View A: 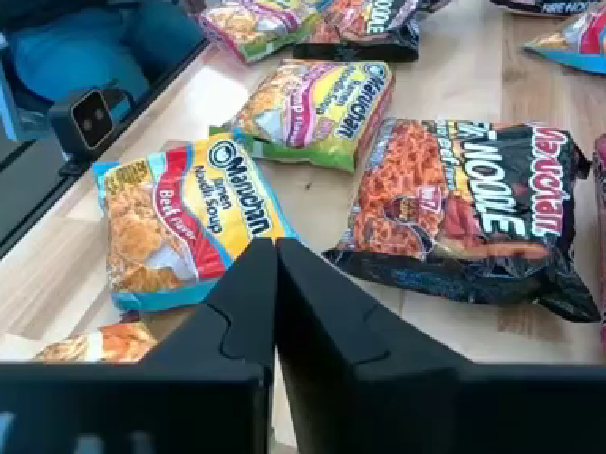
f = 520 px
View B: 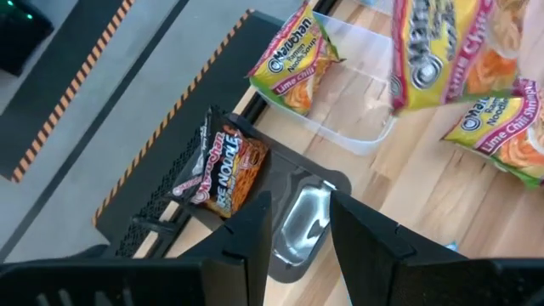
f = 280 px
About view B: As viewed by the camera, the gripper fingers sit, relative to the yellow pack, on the left.
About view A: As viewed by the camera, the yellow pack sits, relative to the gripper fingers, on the left.
